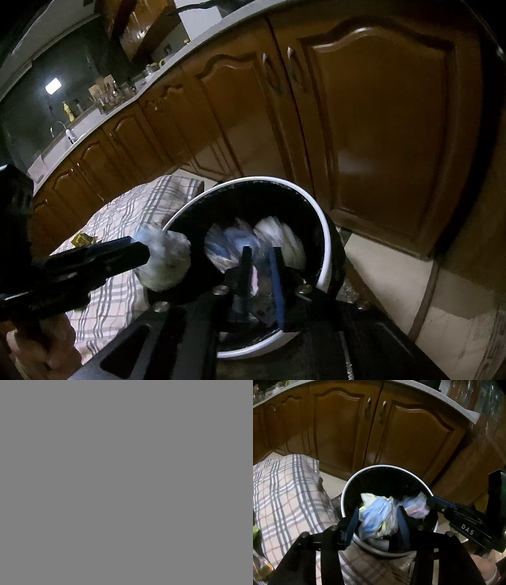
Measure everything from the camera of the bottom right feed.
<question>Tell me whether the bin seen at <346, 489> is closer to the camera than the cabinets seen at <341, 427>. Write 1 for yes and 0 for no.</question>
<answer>1</answer>
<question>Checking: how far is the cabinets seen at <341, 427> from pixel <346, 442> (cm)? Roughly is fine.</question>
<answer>10 cm.</answer>
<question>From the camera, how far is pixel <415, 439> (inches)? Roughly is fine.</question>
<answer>18 in.</answer>
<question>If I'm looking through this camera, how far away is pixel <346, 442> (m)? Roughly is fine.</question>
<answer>0.56 m.</answer>
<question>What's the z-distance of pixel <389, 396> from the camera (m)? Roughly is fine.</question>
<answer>0.34 m.</answer>
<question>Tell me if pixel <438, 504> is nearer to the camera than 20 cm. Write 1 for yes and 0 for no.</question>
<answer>1</answer>
